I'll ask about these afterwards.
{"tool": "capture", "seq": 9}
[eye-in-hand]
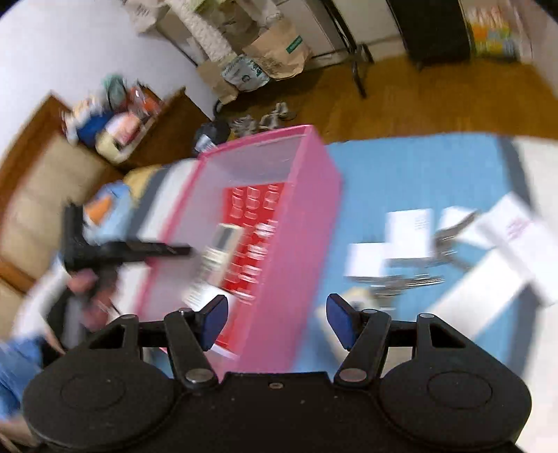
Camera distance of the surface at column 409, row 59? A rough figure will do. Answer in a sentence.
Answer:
Along the camera's viewing axis, the surface at column 409, row 59 is 104 centimetres out.
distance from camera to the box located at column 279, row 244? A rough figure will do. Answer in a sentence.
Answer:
The box located at column 279, row 244 appears at a camera distance of 25 centimetres.
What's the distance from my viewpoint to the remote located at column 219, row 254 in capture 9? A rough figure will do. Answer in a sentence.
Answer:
The distance between the lens and the remote located at column 219, row 254 in capture 9 is 39 centimetres.
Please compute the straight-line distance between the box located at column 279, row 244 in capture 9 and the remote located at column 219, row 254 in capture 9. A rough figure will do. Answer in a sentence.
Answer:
The estimated distance from the remote located at column 219, row 254 in capture 9 to the box located at column 279, row 244 in capture 9 is 17 centimetres.
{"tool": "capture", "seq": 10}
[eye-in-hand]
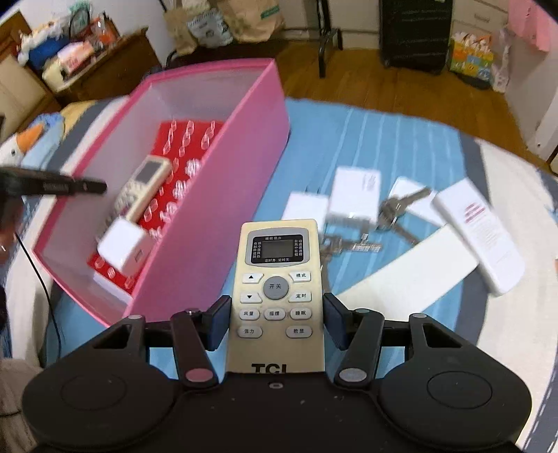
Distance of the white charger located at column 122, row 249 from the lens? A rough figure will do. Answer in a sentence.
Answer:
Measured from the camera, the white charger located at column 122, row 249 is 25 centimetres away.
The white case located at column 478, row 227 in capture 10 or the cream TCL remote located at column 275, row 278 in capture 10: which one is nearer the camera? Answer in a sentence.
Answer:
In the comparison between the white case located at column 478, row 227 in capture 10 and the cream TCL remote located at column 275, row 278 in capture 10, the closer to the camera is the cream TCL remote.
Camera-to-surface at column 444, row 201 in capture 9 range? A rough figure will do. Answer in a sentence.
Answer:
In camera coordinates, the surface at column 444, row 201 in capture 9 has a depth of 25 centimetres.
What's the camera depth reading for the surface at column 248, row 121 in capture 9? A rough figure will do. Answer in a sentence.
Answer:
The depth at the surface at column 248, row 121 in capture 9 is 141 centimetres.
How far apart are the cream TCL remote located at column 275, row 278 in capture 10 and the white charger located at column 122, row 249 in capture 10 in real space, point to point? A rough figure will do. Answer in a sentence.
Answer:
A straight line from the cream TCL remote located at column 275, row 278 in capture 10 to the white charger located at column 122, row 249 in capture 10 would be 21 centimetres long.
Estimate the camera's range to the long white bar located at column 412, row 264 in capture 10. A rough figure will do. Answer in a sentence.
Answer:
The camera's distance to the long white bar located at column 412, row 264 in capture 10 comes out to 20 centimetres.
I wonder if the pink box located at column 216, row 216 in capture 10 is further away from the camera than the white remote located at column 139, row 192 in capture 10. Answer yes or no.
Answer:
No
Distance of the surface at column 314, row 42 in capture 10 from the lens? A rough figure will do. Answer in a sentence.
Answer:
The depth at the surface at column 314, row 42 in capture 10 is 127 centimetres.
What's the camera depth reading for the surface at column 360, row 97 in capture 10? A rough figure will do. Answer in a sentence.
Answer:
The surface at column 360, row 97 in capture 10 is at a depth of 97 centimetres.
